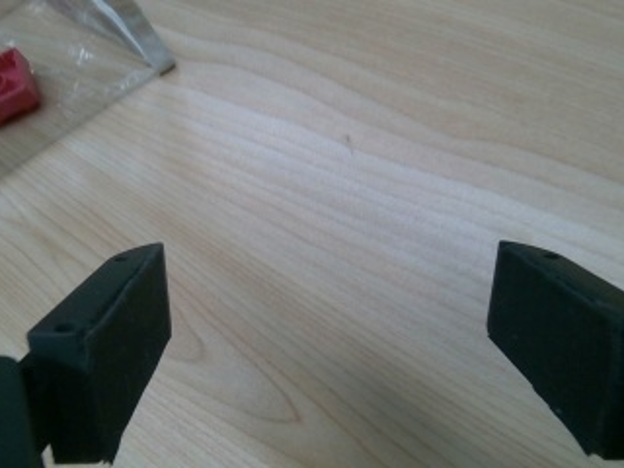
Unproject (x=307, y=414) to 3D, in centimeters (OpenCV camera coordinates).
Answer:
(-0.2, 5.8, 13.6)

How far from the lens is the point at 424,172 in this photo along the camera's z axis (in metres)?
0.166

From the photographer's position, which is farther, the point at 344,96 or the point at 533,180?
the point at 344,96

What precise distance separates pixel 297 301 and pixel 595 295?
0.096 meters

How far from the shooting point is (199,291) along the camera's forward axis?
0.157 meters

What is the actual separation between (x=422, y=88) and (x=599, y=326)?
0.137 meters

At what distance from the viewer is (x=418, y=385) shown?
0.137 metres

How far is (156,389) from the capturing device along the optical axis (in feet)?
0.473

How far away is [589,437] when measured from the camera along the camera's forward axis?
0.071 meters

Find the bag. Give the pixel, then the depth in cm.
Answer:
(73, 80), 20.8 cm

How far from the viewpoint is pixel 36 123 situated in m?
0.200

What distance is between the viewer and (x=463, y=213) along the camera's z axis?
0.518ft

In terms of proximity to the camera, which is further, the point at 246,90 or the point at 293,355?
the point at 246,90

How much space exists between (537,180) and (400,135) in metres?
0.053

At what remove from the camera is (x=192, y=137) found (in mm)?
186

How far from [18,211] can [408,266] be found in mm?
168

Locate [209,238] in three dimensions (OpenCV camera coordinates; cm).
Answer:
(-4.0, 0.2, 16.5)

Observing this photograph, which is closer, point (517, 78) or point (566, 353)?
point (566, 353)
